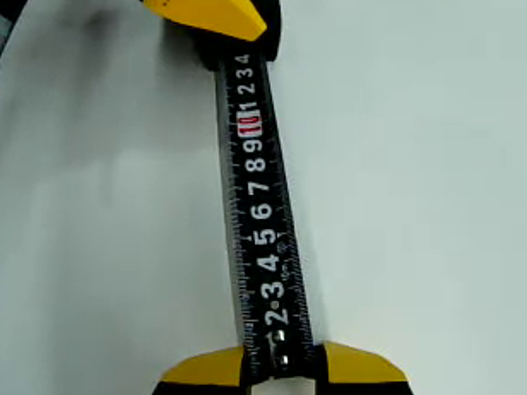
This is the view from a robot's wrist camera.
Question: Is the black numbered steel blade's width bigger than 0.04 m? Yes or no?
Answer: no

